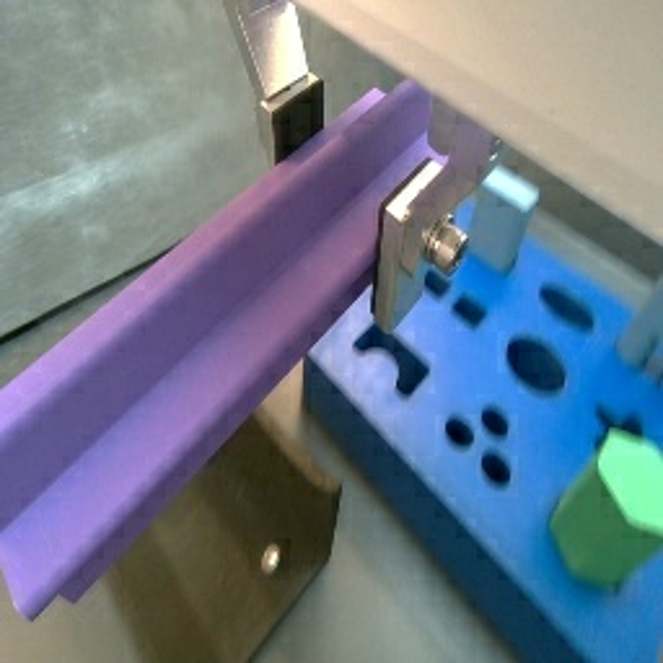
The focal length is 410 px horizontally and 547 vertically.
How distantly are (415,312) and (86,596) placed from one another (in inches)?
10.19

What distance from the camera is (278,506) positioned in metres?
0.27

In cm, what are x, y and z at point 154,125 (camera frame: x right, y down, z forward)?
(-16.9, -15.3, 39.8)

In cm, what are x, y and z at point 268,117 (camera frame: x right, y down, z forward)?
(-1.9, -5.5, 13.9)

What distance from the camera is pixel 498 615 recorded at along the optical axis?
233 mm

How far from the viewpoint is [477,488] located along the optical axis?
0.24 metres

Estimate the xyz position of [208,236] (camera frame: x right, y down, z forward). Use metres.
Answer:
(-0.034, -0.021, 0.119)

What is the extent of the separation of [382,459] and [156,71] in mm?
360

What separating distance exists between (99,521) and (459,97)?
0.11 metres

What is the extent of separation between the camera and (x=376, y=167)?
6.07 inches

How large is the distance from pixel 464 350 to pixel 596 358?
10.3cm

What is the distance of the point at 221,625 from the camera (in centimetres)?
22.9

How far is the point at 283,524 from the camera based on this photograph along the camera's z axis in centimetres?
26.1

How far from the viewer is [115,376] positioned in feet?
0.35

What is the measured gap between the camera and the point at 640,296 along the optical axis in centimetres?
42.3

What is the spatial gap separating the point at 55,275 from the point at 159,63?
0.622ft

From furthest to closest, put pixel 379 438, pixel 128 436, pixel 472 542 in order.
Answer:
pixel 379 438, pixel 472 542, pixel 128 436

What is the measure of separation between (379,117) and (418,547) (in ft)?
0.69

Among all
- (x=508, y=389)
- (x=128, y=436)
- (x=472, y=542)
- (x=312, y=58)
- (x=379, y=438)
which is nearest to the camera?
(x=128, y=436)

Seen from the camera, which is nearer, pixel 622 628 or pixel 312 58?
pixel 622 628

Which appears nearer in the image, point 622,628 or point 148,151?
point 622,628

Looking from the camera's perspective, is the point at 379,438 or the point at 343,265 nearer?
the point at 343,265

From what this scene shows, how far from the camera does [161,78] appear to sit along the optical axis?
1.332 feet
